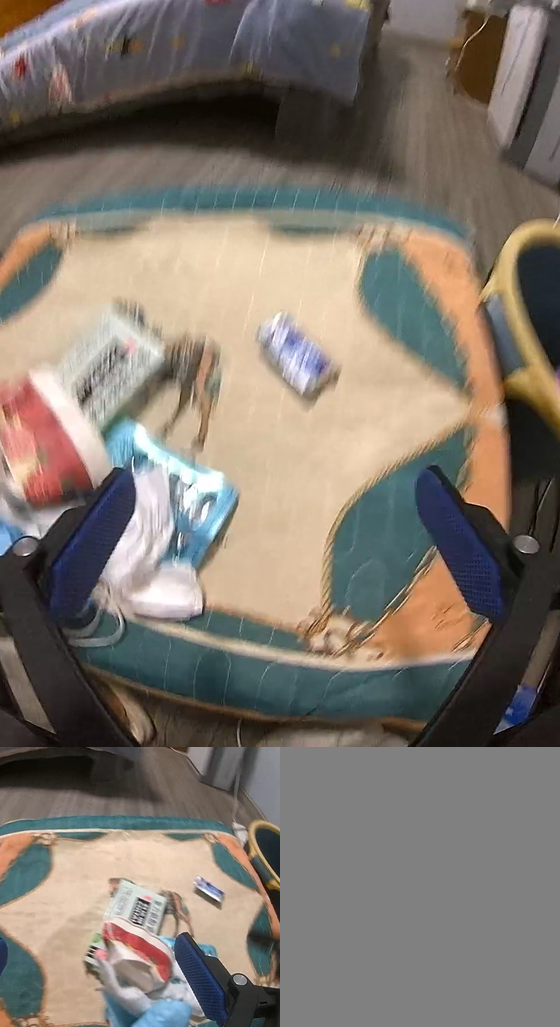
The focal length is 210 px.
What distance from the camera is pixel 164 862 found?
358mm

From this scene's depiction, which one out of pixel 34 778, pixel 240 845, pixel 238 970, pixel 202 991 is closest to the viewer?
pixel 202 991

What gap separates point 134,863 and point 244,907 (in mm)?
209

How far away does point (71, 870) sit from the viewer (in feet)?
1.01

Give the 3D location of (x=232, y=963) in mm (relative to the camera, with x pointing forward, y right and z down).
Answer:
(273, 142, 111)

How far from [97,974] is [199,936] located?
0.502ft

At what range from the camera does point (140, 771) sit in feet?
3.55

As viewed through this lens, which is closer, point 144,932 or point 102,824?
point 144,932

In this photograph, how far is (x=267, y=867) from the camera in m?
0.37

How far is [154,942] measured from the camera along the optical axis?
0.24 meters

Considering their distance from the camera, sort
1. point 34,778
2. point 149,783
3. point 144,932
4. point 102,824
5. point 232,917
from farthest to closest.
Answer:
point 149,783
point 34,778
point 102,824
point 232,917
point 144,932

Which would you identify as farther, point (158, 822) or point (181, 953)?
point (158, 822)

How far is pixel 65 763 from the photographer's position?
39.10 inches

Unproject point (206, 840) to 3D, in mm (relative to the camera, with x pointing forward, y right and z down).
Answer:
(403, 139, -92)

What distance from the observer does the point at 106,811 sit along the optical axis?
786 mm

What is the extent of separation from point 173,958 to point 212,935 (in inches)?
3.51

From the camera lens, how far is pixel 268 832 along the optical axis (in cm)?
50.1

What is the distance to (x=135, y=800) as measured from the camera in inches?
34.37

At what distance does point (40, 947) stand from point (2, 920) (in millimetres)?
67

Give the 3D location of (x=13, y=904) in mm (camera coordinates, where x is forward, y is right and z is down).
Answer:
(250, -174, 26)

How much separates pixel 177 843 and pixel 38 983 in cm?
32.6

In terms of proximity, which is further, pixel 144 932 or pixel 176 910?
pixel 176 910

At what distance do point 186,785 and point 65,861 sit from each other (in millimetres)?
1026
